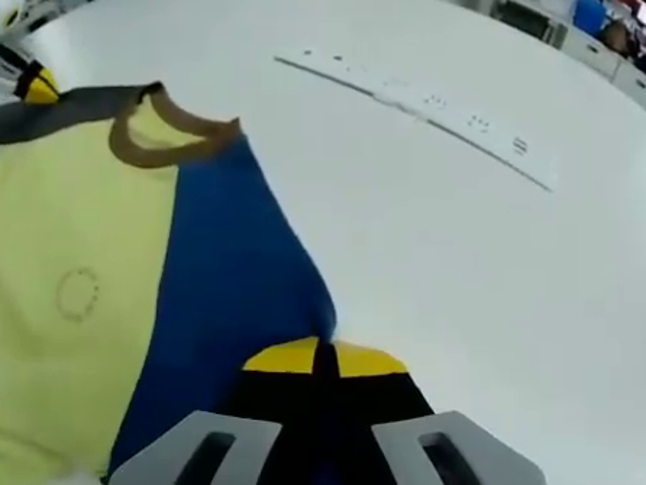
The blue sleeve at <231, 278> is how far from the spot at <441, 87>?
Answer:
Approx. 26.4 cm
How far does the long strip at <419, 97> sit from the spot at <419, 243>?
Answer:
Approx. 15.9 cm
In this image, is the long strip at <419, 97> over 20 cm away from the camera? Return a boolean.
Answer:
True
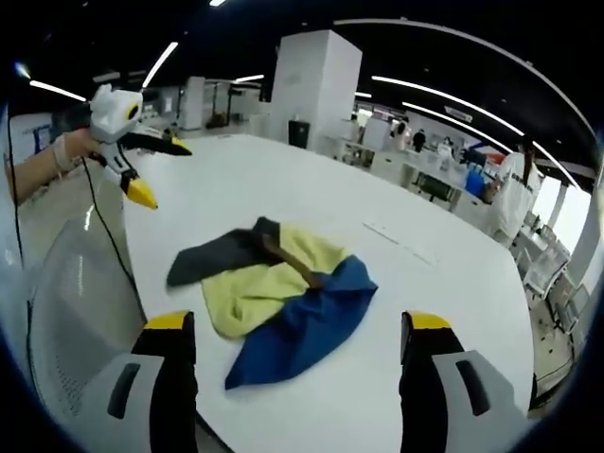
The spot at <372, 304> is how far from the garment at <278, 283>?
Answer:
Approx. 17.6 cm
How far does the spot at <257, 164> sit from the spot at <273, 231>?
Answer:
Approx. 66.2 cm
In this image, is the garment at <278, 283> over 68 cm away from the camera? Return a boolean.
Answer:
False
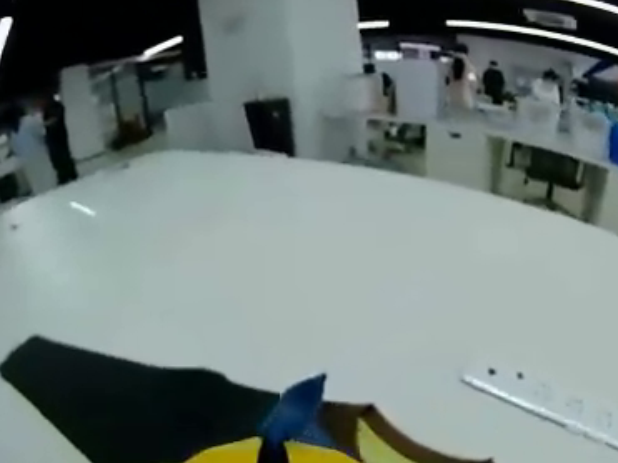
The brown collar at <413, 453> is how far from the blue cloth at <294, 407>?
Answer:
Approx. 17.6 cm
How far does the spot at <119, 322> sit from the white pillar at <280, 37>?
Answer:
Approx. 260.8 cm
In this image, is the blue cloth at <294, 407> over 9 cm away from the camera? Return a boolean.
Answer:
True
